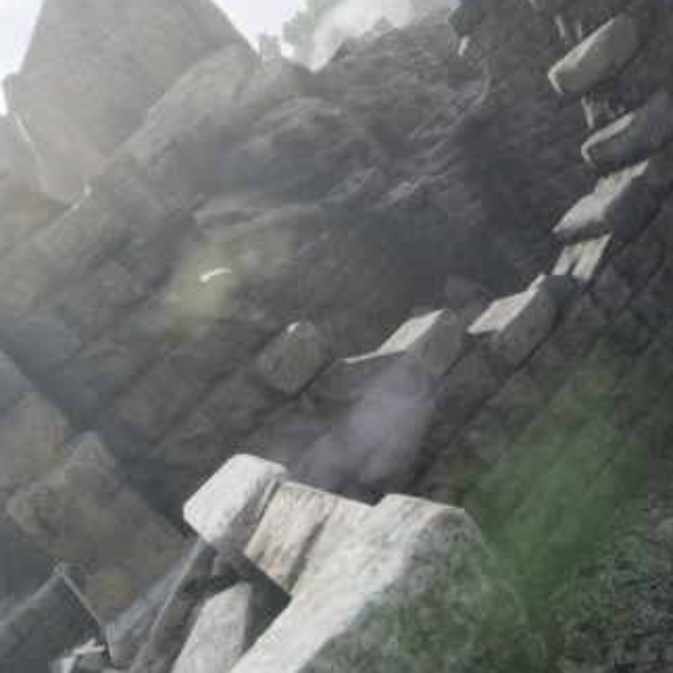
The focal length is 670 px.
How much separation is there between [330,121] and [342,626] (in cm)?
2244

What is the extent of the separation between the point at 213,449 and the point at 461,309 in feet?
36.7

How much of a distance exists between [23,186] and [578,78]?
625 cm

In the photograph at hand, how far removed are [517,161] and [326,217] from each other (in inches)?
343

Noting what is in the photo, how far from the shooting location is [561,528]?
681 centimetres

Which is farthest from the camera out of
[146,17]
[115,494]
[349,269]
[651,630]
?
[146,17]

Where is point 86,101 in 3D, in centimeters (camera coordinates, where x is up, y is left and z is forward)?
(1016, 1087, 2803)

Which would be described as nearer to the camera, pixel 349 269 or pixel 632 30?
pixel 632 30

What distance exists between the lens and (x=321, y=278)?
55.6ft

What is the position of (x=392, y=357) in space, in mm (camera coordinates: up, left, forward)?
(-196, -497, 6272)

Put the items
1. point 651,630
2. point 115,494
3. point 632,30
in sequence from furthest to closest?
point 632,30 > point 651,630 > point 115,494

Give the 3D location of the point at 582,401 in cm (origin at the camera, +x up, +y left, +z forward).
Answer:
(-67, -250, 710)

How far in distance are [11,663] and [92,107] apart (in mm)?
22682

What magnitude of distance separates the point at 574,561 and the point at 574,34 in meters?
6.02

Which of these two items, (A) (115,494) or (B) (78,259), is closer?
(A) (115,494)

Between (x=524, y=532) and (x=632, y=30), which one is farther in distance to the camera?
(x=632, y=30)

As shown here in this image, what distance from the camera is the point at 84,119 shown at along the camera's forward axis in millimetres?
27847

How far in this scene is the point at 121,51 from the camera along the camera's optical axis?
2914 cm

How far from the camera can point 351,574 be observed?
40.3 inches

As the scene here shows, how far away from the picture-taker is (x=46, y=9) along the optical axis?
27852 mm

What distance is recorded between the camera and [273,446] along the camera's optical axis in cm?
571

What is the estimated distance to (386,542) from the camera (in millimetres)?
1030

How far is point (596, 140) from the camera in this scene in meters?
8.20
